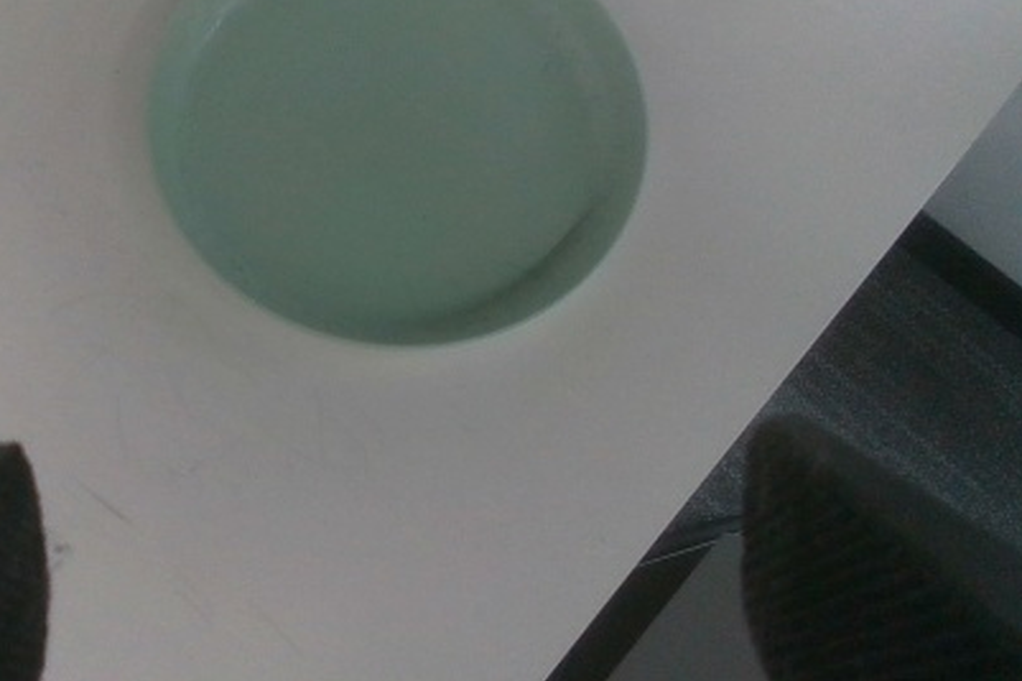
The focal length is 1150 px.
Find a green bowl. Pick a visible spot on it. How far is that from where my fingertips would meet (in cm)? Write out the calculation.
Where the fingertips would meet: pixel (413, 507), depth ~ 11.9 cm
Green bowl: pixel (401, 131), depth ~ 44.0 cm
Forward = object depth - fingertip depth = 44.0 - 11.9 = 32.1 cm
Right of the fingertips ~ 0.6 cm
Down from the fingertips ~ -6.6 cm
Straight-line distance = sqrt(forward**2 + right**2 + down**2) = sqrt(32.1**2 + 0.6**2 + (-6.6)**2) = 32.8 cm
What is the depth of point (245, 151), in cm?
43.1
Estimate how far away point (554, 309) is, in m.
0.420
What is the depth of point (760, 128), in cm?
46.1
